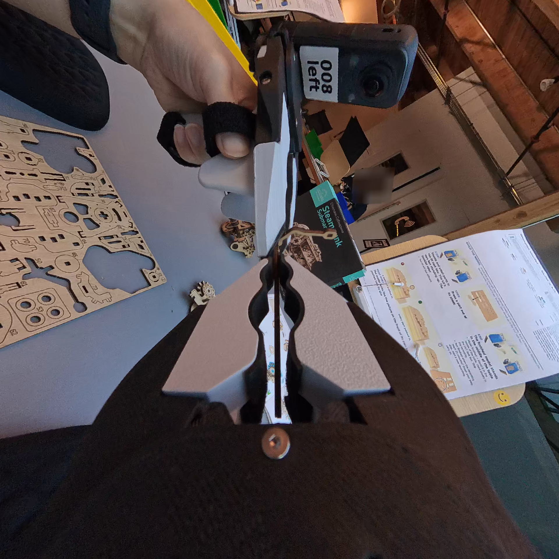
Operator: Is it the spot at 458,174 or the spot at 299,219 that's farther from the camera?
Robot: The spot at 458,174.
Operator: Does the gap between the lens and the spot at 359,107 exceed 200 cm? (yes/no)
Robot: Yes.
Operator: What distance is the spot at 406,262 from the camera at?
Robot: 50.1 cm.
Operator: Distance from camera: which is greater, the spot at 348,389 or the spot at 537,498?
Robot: The spot at 537,498.
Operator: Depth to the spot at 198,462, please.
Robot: 4.7 cm.
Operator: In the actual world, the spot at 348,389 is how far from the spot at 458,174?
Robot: 533.9 cm.
